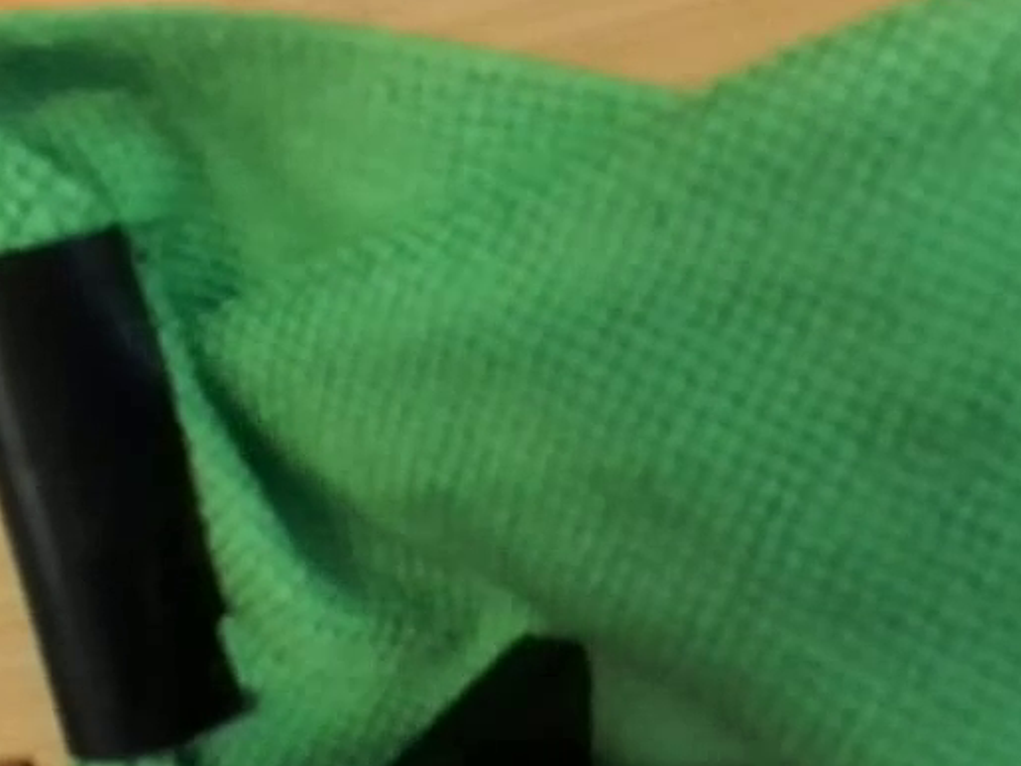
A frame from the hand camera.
Operator: How long is the black strip at <90, 493>? A rough figure will do.
Robot: Physically, the black strip at <90, 493> is about 51 mm in length.
Operator: What's the depth of the black strip at <90, 493> in this frame? A rough figure will do.
Robot: In camera coordinates, the black strip at <90, 493> has a depth of 142 mm.
